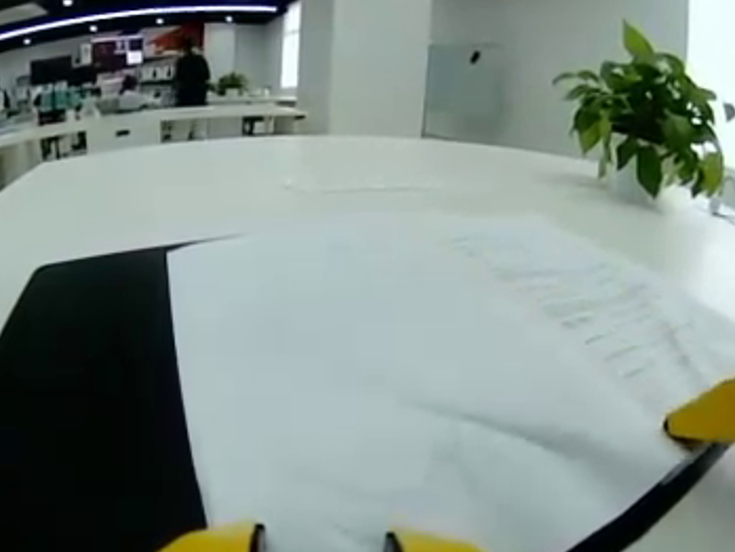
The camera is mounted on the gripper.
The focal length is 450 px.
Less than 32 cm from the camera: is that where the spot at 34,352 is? Yes
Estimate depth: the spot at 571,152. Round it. 265 cm
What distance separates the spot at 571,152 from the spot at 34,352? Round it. 304 cm
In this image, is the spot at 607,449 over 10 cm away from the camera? Yes
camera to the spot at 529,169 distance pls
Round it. 91 cm
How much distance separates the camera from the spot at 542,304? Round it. 26 cm
